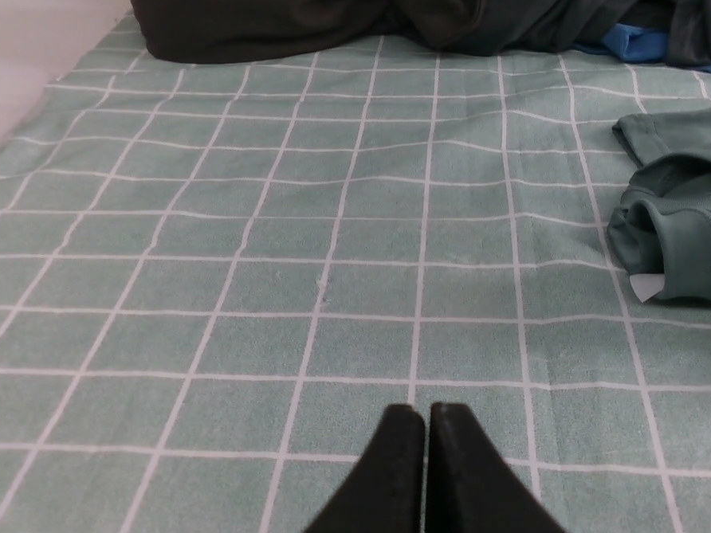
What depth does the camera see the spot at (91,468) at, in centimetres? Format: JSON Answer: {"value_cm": 27.6}
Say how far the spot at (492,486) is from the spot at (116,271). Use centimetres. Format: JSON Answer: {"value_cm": 31.6}
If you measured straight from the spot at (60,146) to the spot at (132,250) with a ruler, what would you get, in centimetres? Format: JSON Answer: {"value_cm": 13.3}
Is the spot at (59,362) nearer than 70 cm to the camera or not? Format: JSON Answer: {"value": true}
